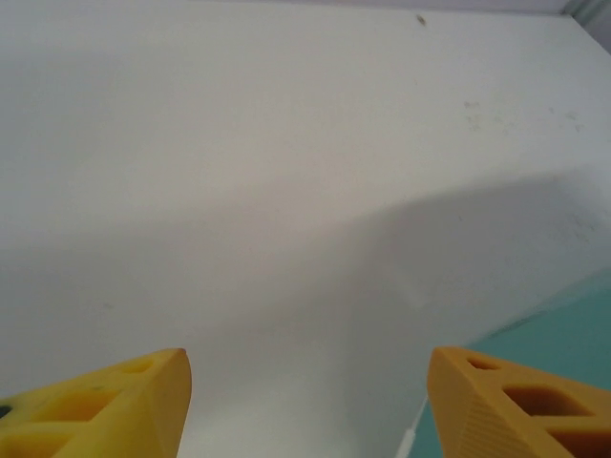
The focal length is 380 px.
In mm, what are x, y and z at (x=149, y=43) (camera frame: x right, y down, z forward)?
(-100, -121, 242)

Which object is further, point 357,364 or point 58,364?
point 357,364

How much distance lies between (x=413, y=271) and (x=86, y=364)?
0.571 ft

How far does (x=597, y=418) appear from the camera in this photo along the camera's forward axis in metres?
0.06

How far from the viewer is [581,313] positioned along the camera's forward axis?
0.26 meters

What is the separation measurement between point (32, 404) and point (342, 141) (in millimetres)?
228

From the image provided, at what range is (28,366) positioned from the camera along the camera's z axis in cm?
14.1

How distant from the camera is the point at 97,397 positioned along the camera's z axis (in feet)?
0.23

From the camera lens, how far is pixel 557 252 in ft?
0.92

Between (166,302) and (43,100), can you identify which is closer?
(166,302)

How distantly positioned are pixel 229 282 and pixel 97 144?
10.2 cm

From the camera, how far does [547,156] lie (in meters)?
0.34

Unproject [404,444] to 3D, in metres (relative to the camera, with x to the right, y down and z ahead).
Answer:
(0.048, 0.101, 0.174)

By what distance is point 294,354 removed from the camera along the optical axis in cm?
17.7

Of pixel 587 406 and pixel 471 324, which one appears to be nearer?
pixel 587 406

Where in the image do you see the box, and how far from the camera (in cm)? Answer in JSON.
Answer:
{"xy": [573, 329], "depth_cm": 24.4}

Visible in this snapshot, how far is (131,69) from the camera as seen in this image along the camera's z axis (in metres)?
0.23

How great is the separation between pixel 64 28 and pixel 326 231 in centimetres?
19.9
